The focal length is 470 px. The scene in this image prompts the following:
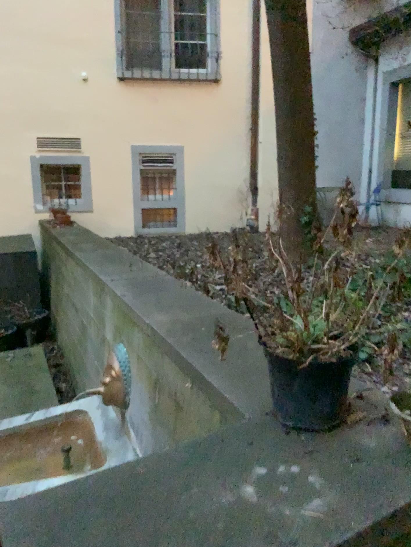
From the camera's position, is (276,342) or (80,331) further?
(80,331)

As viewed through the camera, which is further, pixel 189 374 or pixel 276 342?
pixel 189 374

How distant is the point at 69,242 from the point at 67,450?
244cm

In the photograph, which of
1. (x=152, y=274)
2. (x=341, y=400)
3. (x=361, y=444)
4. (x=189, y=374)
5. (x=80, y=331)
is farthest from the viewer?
(x=80, y=331)

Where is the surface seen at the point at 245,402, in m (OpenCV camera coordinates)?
(0.13, 0.41, 1.48)

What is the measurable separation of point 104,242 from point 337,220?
3616mm

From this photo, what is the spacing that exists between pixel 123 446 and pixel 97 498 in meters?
1.67

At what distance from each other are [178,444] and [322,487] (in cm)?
88

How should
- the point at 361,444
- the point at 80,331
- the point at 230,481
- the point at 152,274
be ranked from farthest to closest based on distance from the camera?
1. the point at 80,331
2. the point at 152,274
3. the point at 361,444
4. the point at 230,481

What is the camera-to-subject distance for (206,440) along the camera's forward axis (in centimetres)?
125

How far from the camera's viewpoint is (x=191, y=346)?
197 centimetres

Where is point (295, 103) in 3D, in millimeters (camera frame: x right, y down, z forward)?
(755, -1423, 3867)

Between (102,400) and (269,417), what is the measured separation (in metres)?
1.77

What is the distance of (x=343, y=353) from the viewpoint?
4.30 ft

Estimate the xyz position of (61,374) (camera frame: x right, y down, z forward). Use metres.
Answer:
(-1.38, 0.97, 4.46)

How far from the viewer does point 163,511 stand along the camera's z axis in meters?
1.00

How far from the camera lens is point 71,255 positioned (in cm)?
433

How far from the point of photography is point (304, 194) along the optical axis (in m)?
4.13

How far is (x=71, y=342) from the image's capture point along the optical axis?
14.8ft

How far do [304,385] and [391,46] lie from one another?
11.9 ft

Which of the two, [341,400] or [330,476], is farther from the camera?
[341,400]

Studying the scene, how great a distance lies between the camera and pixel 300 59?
149 inches

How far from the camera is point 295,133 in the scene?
3954 mm
